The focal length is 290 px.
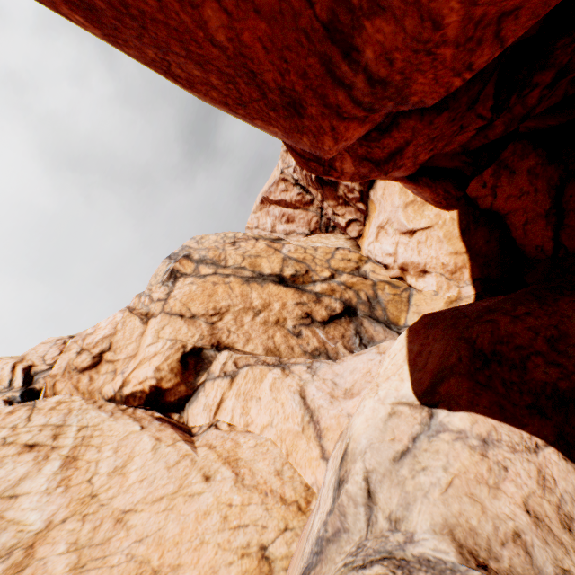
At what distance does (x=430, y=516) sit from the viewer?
3.27 metres

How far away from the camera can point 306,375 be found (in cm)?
1185

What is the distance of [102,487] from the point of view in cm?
960

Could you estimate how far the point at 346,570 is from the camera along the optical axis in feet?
9.98

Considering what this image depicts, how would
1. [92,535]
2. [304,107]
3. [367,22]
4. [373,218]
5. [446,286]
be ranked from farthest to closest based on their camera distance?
[373,218], [446,286], [92,535], [304,107], [367,22]

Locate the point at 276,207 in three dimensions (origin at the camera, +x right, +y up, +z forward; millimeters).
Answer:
(-1566, 11088, 40094)

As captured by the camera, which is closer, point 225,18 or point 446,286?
point 225,18

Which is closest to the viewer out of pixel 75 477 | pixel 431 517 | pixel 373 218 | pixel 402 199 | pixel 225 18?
pixel 225 18

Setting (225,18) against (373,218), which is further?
(373,218)

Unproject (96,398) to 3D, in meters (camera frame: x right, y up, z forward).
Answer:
(-10.72, -6.23, 16.14)

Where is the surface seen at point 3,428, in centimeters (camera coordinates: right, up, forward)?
(-1198, -592, 1211)

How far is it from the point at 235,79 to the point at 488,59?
6.64 ft

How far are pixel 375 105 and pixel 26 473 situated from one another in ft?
49.8

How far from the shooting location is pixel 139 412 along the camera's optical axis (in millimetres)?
13773

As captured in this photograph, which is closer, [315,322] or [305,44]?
[305,44]

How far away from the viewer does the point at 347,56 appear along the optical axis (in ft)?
7.02

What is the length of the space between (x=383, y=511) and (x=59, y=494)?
11.5m

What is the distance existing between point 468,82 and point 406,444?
4.68 m

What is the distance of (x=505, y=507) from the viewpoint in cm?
318

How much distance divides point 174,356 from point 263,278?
797cm

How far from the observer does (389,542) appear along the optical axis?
10.7ft

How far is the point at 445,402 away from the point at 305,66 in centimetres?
408

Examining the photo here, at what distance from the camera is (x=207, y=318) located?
58.0ft
